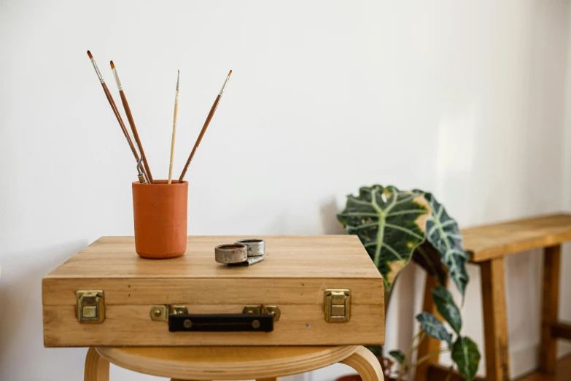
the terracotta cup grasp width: 6.7 cm
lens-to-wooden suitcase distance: 101.6 cm
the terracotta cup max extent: 10.1 cm
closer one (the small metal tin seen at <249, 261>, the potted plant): the small metal tin
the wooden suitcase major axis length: 40.8 cm
